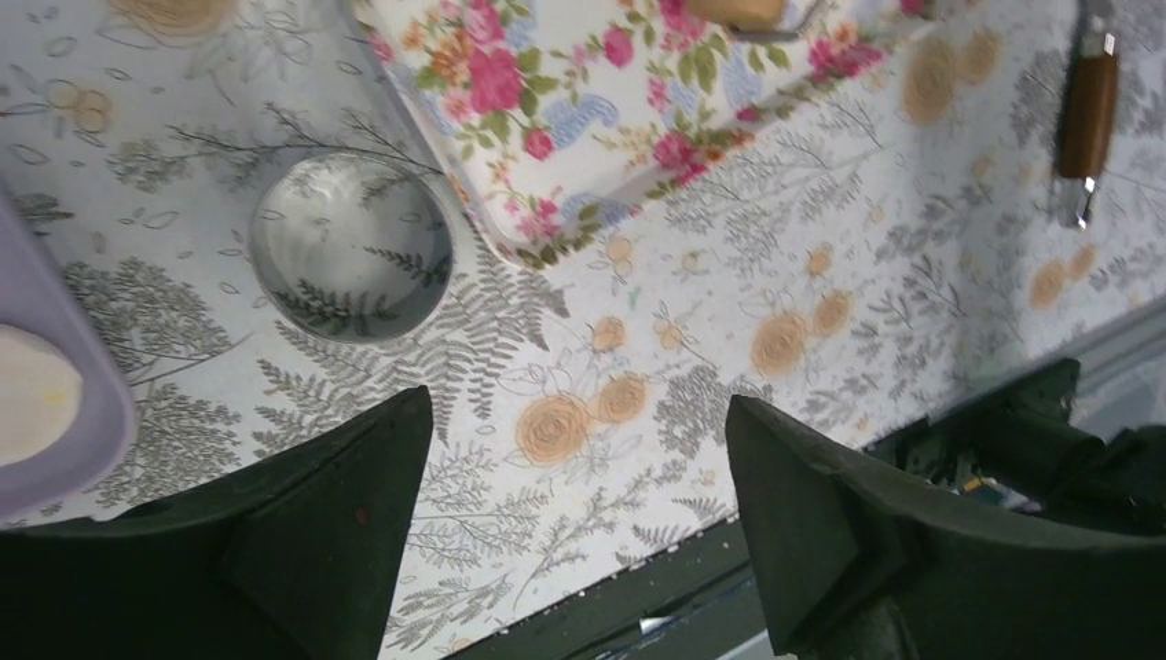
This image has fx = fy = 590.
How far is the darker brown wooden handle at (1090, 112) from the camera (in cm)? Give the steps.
True size: about 7.4 cm
Endpoints: (1080, 177), (1099, 56)
Size in pixels = sqrt((1099 - 1080)^2 + (177 - 56)^2) = 122 px
Depth = focal length * true size / size in pixels = 590 * 7.4 / 122 = 35.8 cm
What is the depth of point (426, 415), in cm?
14.4
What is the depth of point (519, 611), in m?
0.341
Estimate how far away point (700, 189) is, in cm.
29.6
